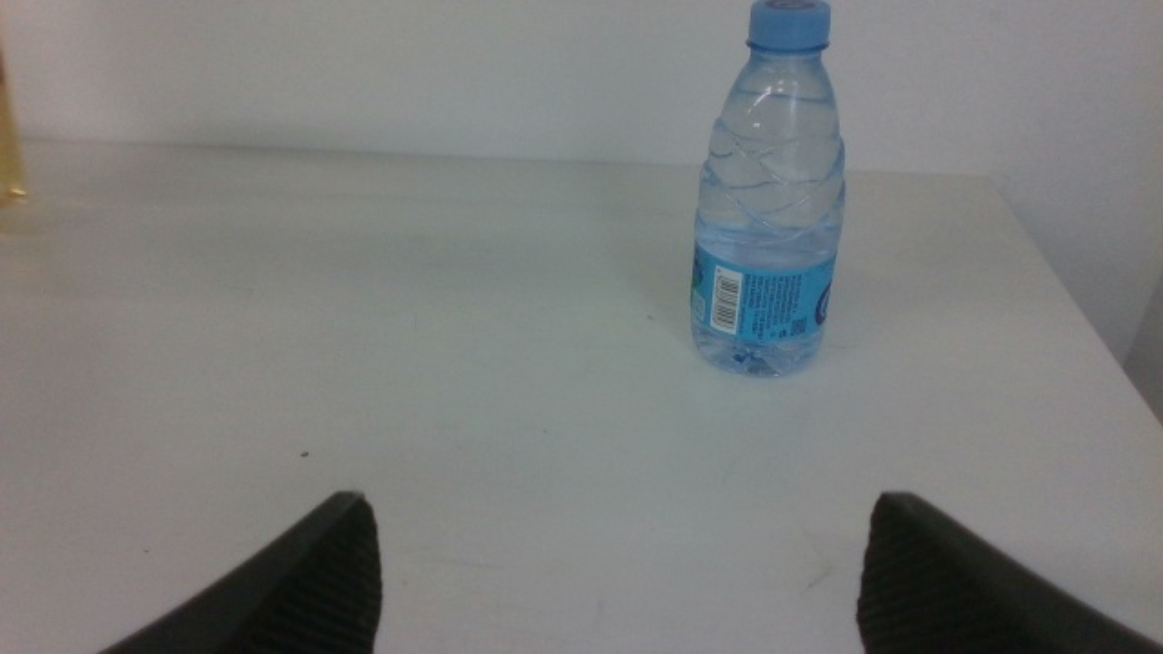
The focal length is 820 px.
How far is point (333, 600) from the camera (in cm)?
9.9
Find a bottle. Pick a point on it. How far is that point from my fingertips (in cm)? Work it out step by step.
Where the fingertips would meet: pixel (626, 547), depth ≈ 11.9 cm
Bottle: pixel (769, 217), depth ≈ 34.0 cm
Forward = object depth - fingertip depth = 34.0 - 11.9 = 22.1 cm
Right of the fingertips ≈ 7.1 cm
Down from the fingertips ≈ -7.8 cm
Total distance = sqrt(forward^2 + right^2 + down^2) = sqrt(22.1^2 + 7.1^2 + (-7.8)^2) = 24.5 cm
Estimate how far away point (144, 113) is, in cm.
66.7
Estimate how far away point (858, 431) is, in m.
0.359
